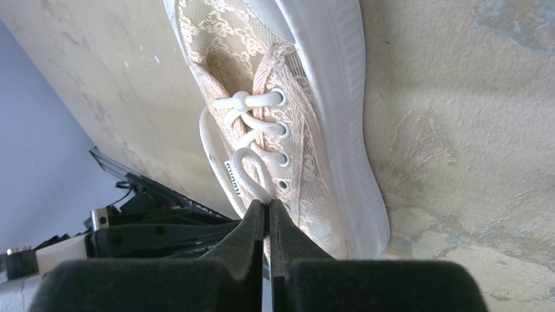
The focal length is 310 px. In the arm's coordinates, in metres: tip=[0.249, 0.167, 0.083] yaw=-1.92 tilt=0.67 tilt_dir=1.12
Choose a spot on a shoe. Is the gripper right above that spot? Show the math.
Shoe: at (274, 50)
Going straight down, the gripper lands at: (288, 183)
Error right in the image: about -0.017 m
Error up in the image: about 0.062 m
Image right, in the arm's axes = (cos(yaw), sin(yaw)) = (cos(-1.92), sin(-1.92)) = (-0.342, -0.940)
Image up, in the arm's axes = (-sin(yaw), cos(yaw)) = (0.940, -0.342)
Move = error right * image right + error up * image up = -0.017 * (-0.342, -0.940) + 0.062 * (0.940, -0.342) = (0.064, -0.005) m
New position = tip + move = (0.249, 0.167) + (0.064, -0.005) = (0.313, 0.162) m
Distance to move = sqrt(0.064^2 + (-0.005)^2) = 0.064 m
Lined up (within 0.02 m)? 0.064 >= 0.02, so no
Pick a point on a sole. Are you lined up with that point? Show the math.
Sole: at (329, 40)
Going straight down, the gripper lands at: (288, 183)
Error right in the image: about -0.002 m
Error up in the image: about 0.064 m
Image right, in the arm's axes = (cos(yaw), sin(yaw)) = (cos(-1.92), sin(-1.92)) = (-0.342, -0.940)
Image up, in the arm's axes = (-sin(yaw), cos(yaw)) = (0.940, -0.342)
Move = error right * image right + error up * image up = -0.002 * (-0.342, -0.940) + 0.064 * (0.940, -0.342) = (0.061, -0.020) m
New position = tip + move = (0.249, 0.167) + (0.061, -0.020) = (0.310, 0.147) m
Distance to move = sqrt(0.061^2 + (-0.020)^2) = 0.064 m
Lined up (within 0.02 m)? 0.064 >= 0.02, so no
